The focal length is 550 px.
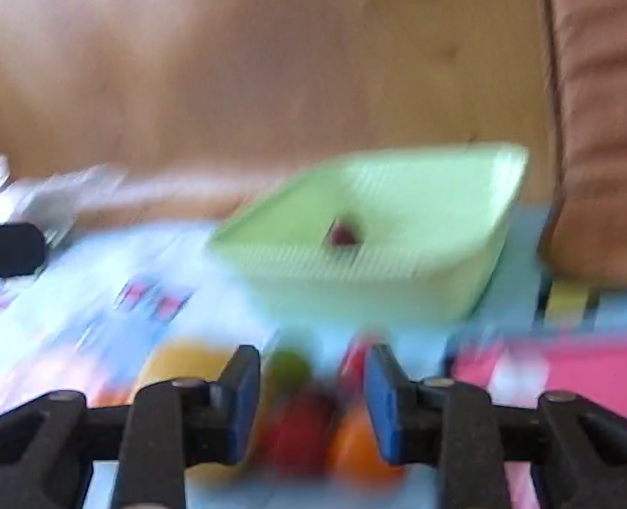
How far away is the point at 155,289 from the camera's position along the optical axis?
42.8 centimetres

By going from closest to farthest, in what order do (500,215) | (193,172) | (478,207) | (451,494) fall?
(451,494)
(500,215)
(478,207)
(193,172)

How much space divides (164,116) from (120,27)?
107mm

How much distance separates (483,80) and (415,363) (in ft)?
0.829

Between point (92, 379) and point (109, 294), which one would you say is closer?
point (92, 379)

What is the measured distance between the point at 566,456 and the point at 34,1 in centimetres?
68.9

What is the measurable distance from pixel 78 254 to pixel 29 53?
28.0 cm

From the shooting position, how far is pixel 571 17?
13.57 inches

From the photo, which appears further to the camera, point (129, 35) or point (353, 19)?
point (129, 35)

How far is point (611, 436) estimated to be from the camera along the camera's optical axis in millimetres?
72

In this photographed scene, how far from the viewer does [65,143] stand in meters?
0.661

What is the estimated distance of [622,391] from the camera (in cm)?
20.7

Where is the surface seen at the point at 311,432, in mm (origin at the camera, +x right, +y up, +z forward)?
(-1, -69, 212)

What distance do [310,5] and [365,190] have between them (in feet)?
0.524

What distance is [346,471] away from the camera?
0.203 meters

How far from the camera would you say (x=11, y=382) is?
343 millimetres

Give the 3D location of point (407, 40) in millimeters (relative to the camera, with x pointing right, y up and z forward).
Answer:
(75, 169, 420)

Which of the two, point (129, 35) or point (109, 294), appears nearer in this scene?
point (109, 294)

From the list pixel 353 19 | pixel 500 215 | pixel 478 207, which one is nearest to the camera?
pixel 500 215

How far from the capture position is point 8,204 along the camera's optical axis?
0.557m

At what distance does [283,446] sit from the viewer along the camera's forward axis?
0.210 metres

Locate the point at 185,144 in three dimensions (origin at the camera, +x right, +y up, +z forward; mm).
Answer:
(-134, 115, 572)

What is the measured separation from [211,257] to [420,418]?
0.236 metres
